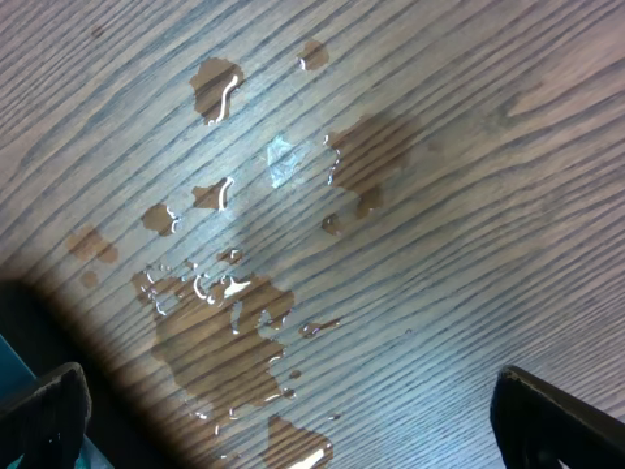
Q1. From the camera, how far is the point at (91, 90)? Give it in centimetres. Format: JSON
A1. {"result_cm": 19.9}

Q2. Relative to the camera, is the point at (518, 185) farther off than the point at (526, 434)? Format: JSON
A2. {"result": true}

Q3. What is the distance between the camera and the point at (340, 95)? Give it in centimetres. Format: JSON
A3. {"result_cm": 20.1}

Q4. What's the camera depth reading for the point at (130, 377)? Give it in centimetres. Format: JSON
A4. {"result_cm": 22.6}

